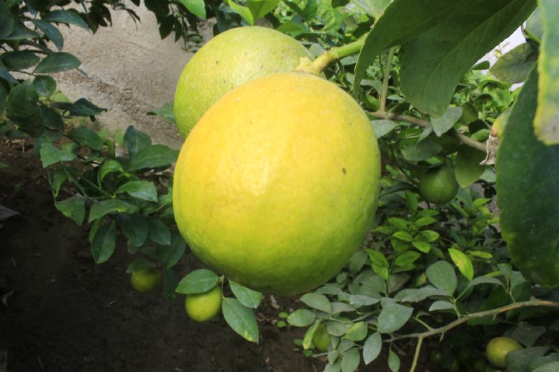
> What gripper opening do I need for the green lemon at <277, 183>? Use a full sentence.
The real-world width of the green lemon at <277, 183> is close to 2.6 inches.
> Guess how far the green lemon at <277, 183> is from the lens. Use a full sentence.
The green lemon at <277, 183> lies at roughly 8.4 inches from the camera.
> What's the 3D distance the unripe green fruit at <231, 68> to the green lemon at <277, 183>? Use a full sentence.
Taking depth into account, the unripe green fruit at <231, 68> and the green lemon at <277, 183> are 2.7 inches apart.
